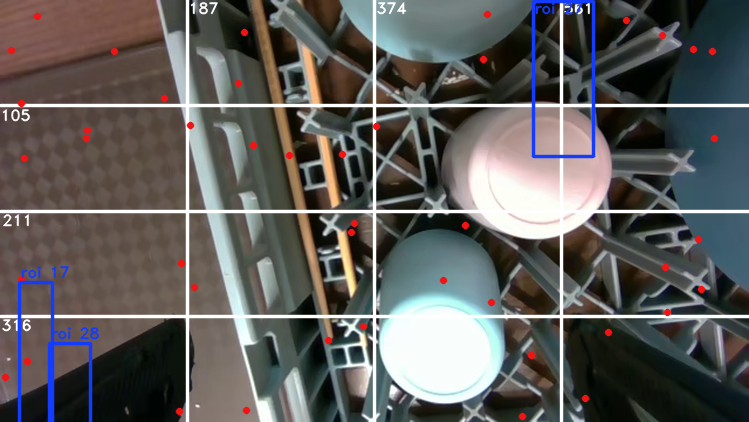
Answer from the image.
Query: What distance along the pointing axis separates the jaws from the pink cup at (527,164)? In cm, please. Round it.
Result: 8
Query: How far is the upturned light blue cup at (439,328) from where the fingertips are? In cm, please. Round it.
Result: 8
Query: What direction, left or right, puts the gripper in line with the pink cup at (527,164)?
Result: right
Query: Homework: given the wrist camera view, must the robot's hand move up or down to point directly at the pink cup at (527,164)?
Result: up
